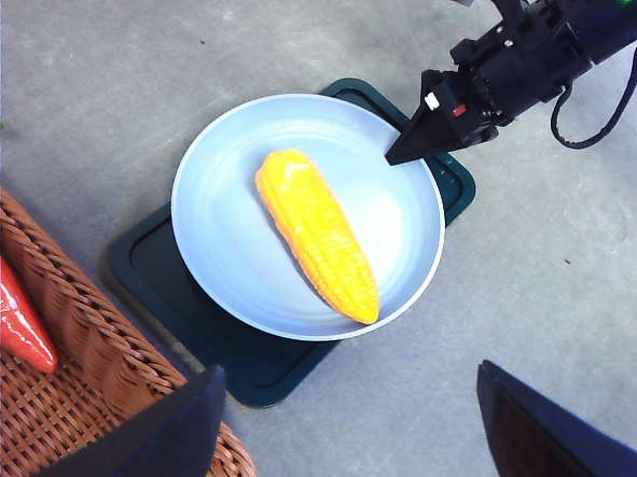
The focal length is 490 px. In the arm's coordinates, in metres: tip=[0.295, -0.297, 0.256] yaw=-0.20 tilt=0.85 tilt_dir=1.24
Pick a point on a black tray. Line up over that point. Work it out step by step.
Black tray: at (264, 365)
Going straight down, the gripper lands at: (304, 463)
Gap right in the picture ≈ -0.031 m
Gap up in the picture ≈ 0.062 m
Picture right, in the arm's axes = (cos(yaw), sin(yaw)) = (cos(-0.20), sin(-0.20)) = (0.980, -0.199)
Picture up, in the arm's axes = (-sin(yaw), cos(yaw)) = (0.199, 0.980)
Move = gap right × picture right + gap up × picture up = -0.031 × (0.980, -0.199) + 0.062 × (0.199, 0.980) = (-0.018, 0.067) m
Goal = tip + move = (0.295, -0.297) + (-0.018, 0.067) = (0.277, -0.230) m
Distance to move = √((-0.018)² + 0.067²) = 0.069 m
Lined up before moving (within 0.02 m)? 0.069 ≥ 0.02, so no
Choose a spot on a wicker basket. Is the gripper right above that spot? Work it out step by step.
Wicker basket: at (111, 376)
Going straight down, the gripper lands at: (304, 463)
Gap right in the picture ≈ -0.118 m
Gap up in the picture ≈ 0.043 m
Picture right, in the arm's axes = (cos(yaw), sin(yaw)) = (cos(-0.20), sin(-0.20)) = (0.980, -0.199)
Picture up, in the arm's axes = (-sin(yaw), cos(yaw)) = (0.199, 0.980)
Move = gap right × picture right + gap up × picture up = -0.118 × (0.980, -0.199) + 0.043 × (0.199, 0.980) = (-0.107, 0.066) m
Goal = tip + move = (0.295, -0.297) + (-0.107, 0.066) = (0.188, -0.231) m
Distance to move = √((-0.107)² + 0.066²) = 0.126 m
Lined up (within 0.02 m)? 0.126 ≥ 0.02, so no
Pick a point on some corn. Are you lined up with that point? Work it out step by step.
Corn: at (300, 201)
Going straight down, the gripper lands at: (304, 463)
Gap right in the picture ≈ -0.013 m
Gap up in the picture ≈ 0.178 m
Picture right, in the arm's axes = (cos(yaw), sin(yaw)) = (cos(-0.20), sin(-0.20)) = (0.980, -0.199)
Picture up, in the arm's axes = (-sin(yaw), cos(yaw)) = (0.199, 0.980)
Move = gap right × picture right + gap up × picture up = -0.013 × (0.980, -0.199) + 0.178 × (0.199, 0.980) = (0.023, 0.177) m
Goal = tip + move = (0.295, -0.297) + (0.023, 0.177) = (0.318, -0.120) m
Distance to move = √(0.023² + 0.177²) = 0.178 m
Lined up (within 0.02 m)? 0.178 ≥ 0.02, so no
